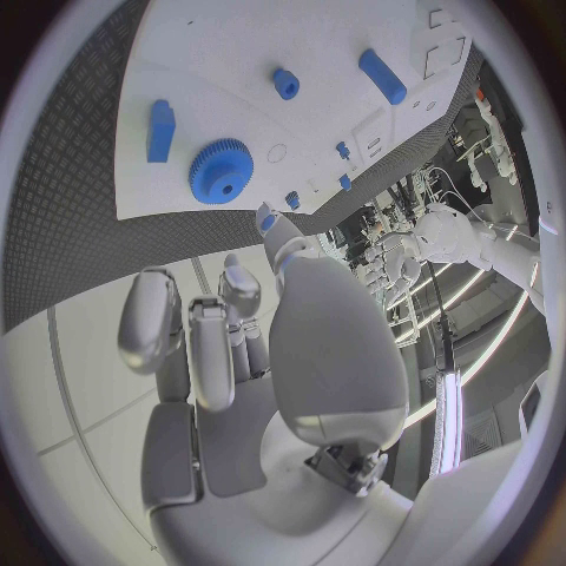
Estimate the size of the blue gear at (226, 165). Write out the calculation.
Physical size ≈ 5.8 cm
Edges: (195, 197), (246, 146)
Apparent size = sqrt((246 - 195)^2 + (197 - 146)^2) = 72 px
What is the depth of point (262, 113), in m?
0.099
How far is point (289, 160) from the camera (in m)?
0.172
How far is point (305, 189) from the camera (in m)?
0.260
